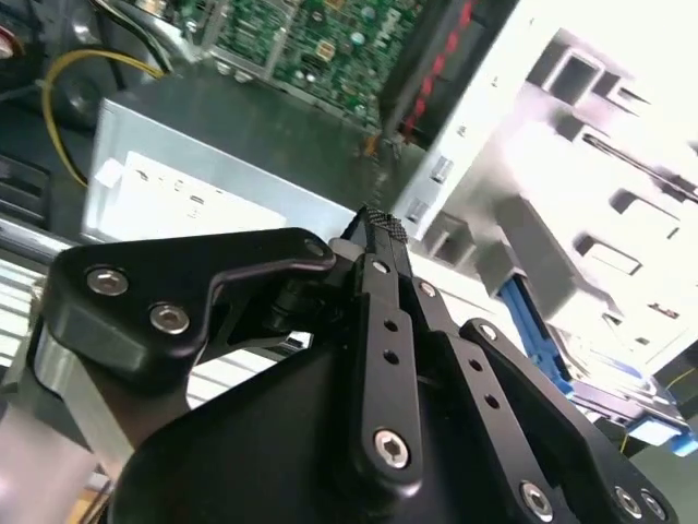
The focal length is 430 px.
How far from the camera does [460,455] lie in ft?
0.26

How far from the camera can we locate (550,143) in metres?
0.34

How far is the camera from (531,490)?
0.225 ft

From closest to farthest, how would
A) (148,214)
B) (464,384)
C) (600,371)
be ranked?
(464,384)
(148,214)
(600,371)

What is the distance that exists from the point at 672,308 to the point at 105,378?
1.694 ft

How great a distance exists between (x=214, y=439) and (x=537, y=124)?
0.34 metres

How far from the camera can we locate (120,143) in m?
0.20

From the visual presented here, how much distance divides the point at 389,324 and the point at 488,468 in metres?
0.04

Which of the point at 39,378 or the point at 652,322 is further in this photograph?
the point at 652,322

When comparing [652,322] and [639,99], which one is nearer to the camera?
[639,99]

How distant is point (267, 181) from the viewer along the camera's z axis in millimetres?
209

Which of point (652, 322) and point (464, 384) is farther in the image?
point (652, 322)

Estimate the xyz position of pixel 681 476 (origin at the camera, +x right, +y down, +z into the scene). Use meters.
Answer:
(1.242, 0.810, 1.592)

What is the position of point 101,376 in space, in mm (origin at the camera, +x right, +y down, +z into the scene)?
(-40, 19, 70)

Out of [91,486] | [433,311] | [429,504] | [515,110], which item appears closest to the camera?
[429,504]

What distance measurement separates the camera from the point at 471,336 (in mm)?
118

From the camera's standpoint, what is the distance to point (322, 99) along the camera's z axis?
0.32 meters

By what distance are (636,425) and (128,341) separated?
336 mm

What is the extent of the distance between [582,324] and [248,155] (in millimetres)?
217

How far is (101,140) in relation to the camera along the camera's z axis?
20.2 centimetres

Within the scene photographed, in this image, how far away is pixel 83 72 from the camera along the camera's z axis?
32.5 centimetres

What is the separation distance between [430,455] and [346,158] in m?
0.22

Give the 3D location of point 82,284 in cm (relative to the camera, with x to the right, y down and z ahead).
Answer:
(-4.4, 0.4, 7.1)
